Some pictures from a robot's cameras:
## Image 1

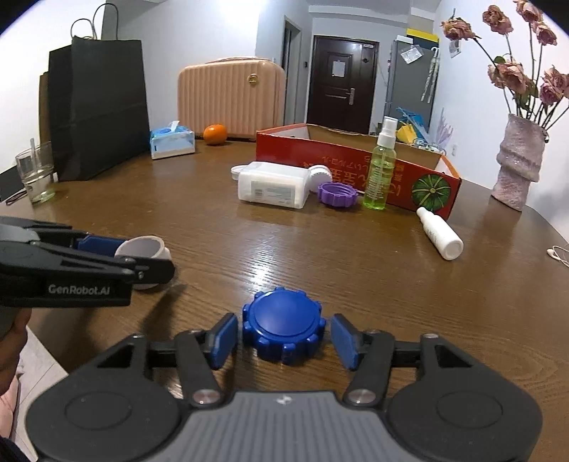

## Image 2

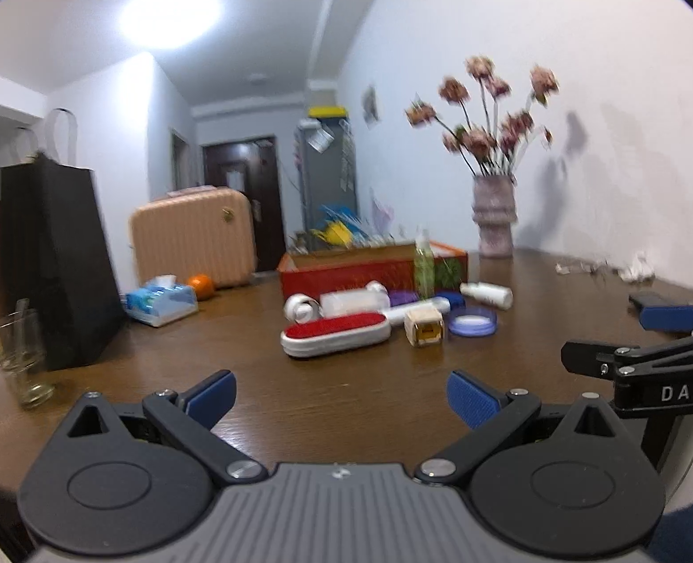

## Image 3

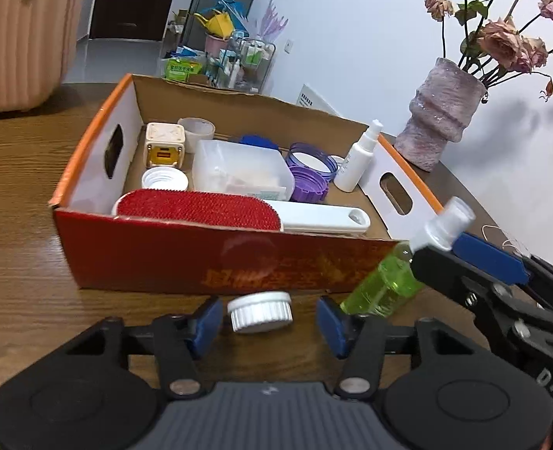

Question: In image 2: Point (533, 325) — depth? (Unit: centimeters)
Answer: 39.4

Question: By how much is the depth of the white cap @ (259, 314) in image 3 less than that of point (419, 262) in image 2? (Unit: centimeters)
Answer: 36.6

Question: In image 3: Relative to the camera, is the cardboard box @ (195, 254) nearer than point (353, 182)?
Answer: yep

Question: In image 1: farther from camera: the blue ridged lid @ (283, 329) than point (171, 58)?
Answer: nope

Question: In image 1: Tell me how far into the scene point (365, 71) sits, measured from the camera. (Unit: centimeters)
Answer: 370.8

